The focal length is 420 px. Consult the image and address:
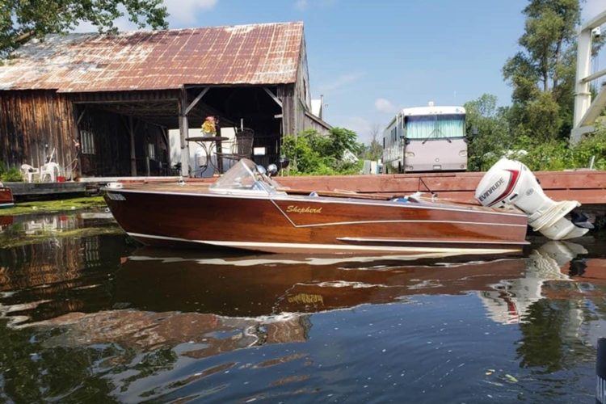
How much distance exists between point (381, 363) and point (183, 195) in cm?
372

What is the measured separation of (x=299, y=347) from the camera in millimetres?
2838

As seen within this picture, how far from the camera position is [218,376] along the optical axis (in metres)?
2.44

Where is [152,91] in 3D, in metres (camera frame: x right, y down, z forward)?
(-5.29, -3.87, 14.66)

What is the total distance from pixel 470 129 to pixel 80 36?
17383mm

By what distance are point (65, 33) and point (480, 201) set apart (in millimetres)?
18102

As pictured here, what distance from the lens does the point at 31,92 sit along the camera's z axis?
15289mm

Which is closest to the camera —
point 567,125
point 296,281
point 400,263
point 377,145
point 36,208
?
point 296,281

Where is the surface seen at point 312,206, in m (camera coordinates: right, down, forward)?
(0.12, 0.06, 5.50)

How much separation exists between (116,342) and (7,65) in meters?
18.5

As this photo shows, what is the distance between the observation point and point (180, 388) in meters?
2.31

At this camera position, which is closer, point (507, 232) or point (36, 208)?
point (507, 232)

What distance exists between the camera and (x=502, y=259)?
571 centimetres

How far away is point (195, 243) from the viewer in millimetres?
5941

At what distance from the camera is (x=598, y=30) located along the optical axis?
16.5 meters

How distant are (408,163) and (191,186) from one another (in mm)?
7454

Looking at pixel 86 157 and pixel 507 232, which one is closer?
pixel 507 232

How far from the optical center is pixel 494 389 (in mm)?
2291

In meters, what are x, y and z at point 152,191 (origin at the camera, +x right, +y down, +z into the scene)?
(-2.05, -0.15, 5.68)

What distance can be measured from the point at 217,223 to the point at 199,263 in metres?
0.60

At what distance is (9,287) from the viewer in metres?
4.41

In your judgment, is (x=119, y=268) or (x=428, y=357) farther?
(x=119, y=268)

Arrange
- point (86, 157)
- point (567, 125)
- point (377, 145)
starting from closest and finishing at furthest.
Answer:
point (86, 157) → point (567, 125) → point (377, 145)
